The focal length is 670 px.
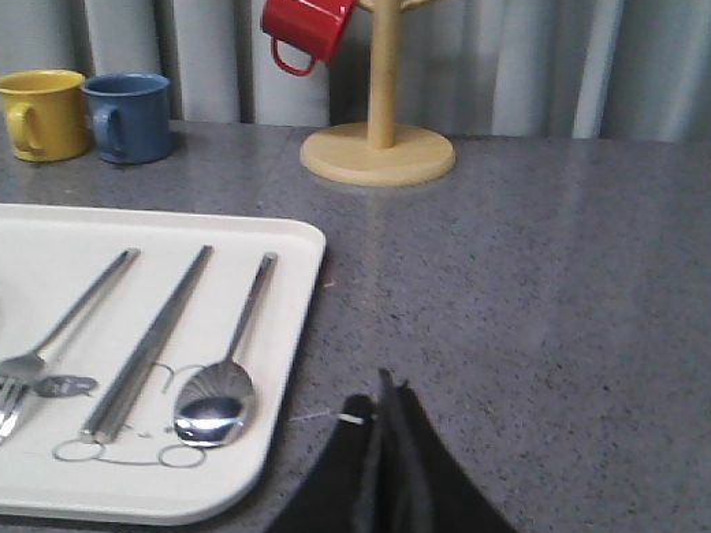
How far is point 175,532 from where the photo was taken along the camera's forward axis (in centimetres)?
27.3

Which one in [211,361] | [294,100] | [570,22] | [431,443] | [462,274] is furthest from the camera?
[294,100]

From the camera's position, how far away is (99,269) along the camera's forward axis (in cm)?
44.9

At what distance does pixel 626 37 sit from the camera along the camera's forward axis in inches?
26.34

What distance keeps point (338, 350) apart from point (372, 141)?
1.018 ft

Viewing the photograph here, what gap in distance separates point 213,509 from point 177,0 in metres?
0.559

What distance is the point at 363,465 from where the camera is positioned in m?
0.088

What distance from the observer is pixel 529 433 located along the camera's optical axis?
12.69 inches

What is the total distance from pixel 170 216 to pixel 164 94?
0.172 m

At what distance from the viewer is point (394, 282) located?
44.4cm

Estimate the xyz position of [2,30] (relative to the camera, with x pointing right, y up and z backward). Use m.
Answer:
(-0.363, 0.243, -0.705)

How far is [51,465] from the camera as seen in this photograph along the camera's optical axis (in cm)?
30.1

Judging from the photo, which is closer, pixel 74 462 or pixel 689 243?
pixel 74 462

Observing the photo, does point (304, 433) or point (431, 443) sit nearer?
point (431, 443)

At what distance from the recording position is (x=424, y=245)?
491 millimetres

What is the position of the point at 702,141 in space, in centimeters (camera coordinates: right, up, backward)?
(36.8, 13.3, -71.1)

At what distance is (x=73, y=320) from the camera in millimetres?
388

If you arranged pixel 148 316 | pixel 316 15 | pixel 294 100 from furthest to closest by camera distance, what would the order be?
pixel 294 100 → pixel 316 15 → pixel 148 316

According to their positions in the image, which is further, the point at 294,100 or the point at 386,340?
the point at 294,100

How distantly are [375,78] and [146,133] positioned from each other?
0.212 meters

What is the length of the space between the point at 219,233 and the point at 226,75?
287mm

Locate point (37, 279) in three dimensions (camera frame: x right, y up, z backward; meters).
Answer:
(-0.202, -0.008, -0.437)

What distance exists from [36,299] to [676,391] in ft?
1.213
